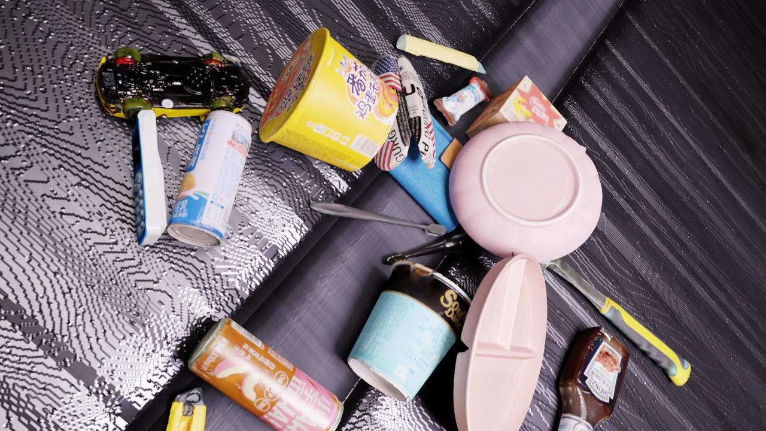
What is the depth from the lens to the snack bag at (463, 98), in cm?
79.1
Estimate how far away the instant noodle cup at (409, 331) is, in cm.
59.1
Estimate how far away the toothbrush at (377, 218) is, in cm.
66.9
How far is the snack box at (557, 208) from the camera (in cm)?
76.2
